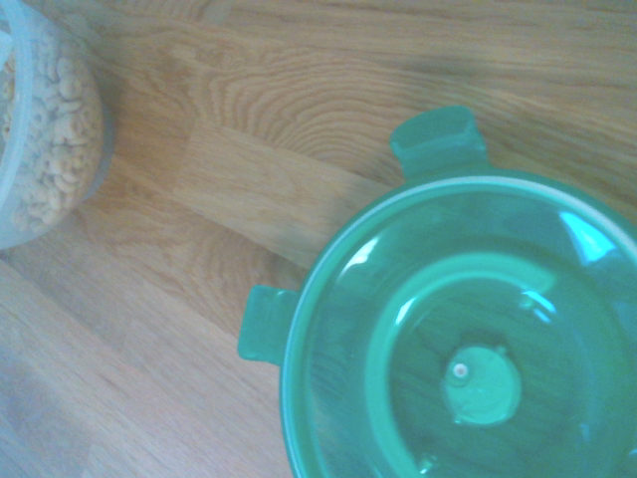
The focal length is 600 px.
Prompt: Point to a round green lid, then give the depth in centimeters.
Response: (x=469, y=349), 24 cm

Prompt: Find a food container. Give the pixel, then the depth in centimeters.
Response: (x=39, y=128), 32 cm

